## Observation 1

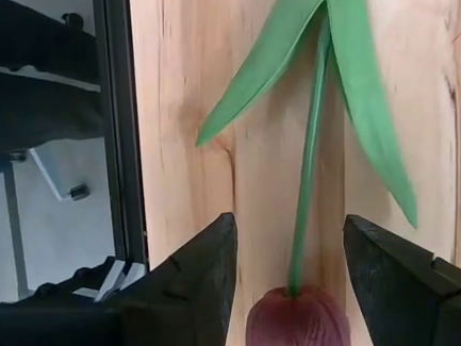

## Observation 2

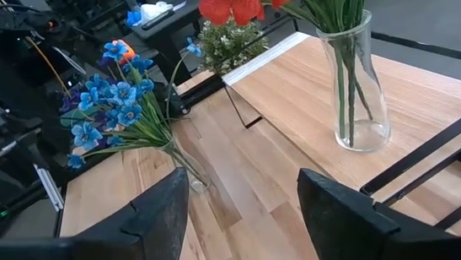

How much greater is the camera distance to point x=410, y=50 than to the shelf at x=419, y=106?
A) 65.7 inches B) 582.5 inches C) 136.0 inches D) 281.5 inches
A
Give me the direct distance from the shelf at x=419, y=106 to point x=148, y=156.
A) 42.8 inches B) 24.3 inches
B
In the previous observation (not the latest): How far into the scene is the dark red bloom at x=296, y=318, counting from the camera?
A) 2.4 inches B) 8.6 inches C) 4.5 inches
C
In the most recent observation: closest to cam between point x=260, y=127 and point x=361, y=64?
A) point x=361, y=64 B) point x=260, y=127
A
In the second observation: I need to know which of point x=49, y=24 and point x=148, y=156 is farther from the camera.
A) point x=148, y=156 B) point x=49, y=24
A
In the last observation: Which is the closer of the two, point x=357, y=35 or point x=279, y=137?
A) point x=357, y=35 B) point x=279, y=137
A
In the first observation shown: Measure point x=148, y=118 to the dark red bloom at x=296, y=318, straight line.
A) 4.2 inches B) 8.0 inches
A
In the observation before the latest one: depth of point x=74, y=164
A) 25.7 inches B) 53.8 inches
B
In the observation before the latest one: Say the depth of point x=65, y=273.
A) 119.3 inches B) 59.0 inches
B
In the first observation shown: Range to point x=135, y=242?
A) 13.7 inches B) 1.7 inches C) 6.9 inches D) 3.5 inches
C
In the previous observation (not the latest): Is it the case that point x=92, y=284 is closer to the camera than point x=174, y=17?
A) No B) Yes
A
